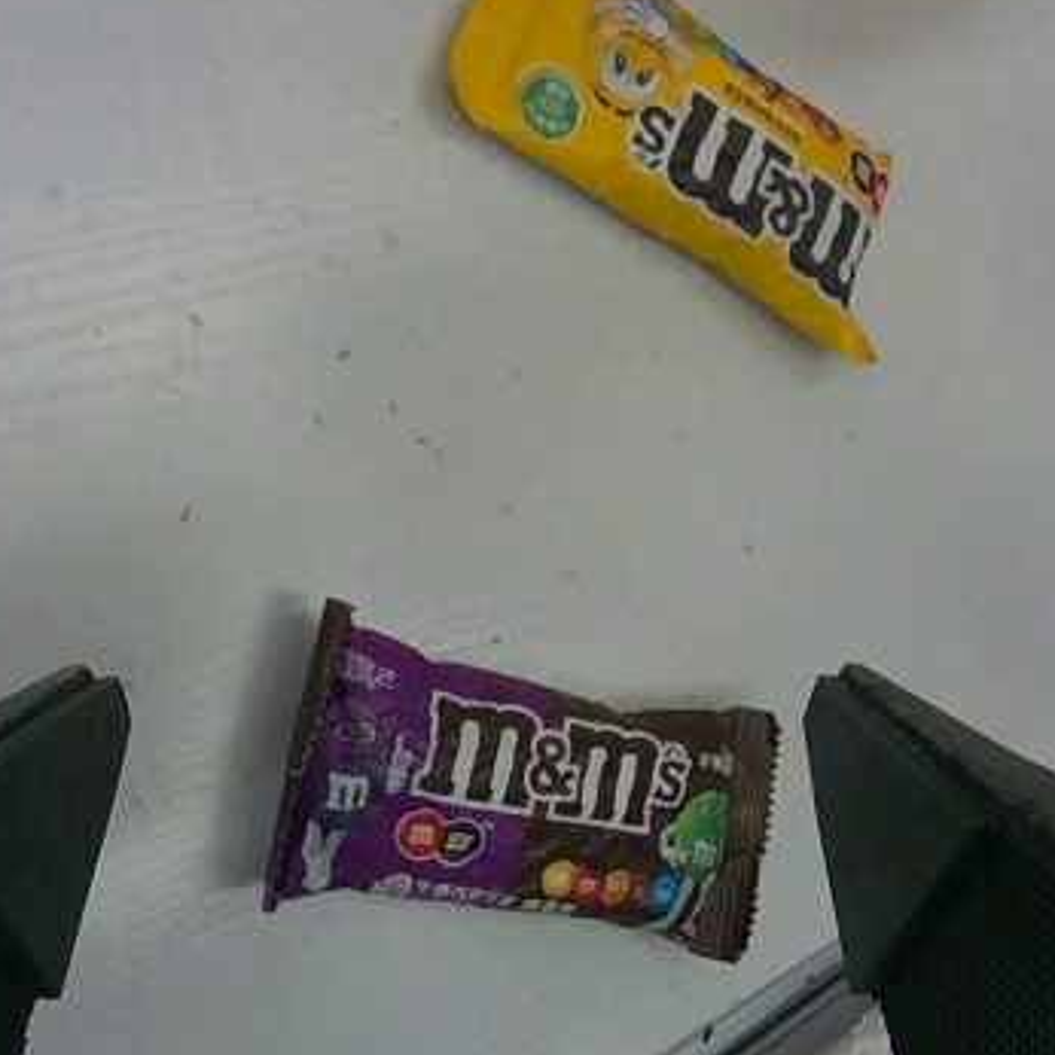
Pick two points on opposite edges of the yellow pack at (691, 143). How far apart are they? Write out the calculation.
Actual size: about 5.0 cm
Opposite edges: (629, 219), (754, 69)
Apparent size = sqrt((754 - 629)^2 + (219 - 69)^2) = 195 px
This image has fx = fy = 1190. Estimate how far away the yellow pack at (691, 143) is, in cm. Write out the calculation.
Distance = focal length * actual size / apparent size = 1190 * 5.0 / 195 = 30.5 cm
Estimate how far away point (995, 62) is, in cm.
38.2
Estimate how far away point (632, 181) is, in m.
0.29
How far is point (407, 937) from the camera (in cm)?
26.4
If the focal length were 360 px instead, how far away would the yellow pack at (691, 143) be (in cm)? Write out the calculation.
Distance = focal length * actual size / apparent size = 360 * 5.0 / 195 = 9.2 cm
